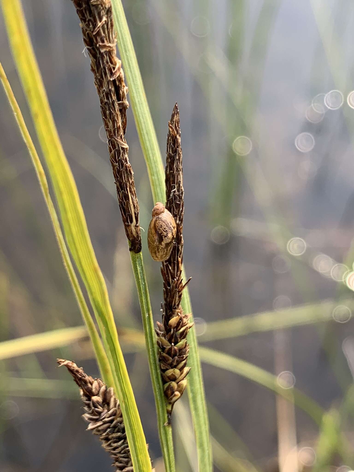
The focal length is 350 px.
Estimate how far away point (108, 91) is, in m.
0.04
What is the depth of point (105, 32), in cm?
4.3
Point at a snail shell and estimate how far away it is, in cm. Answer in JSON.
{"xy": [161, 232], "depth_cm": 5.2}
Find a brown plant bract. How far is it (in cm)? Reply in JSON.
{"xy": [172, 280], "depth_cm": 5.5}
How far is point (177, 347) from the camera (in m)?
0.06
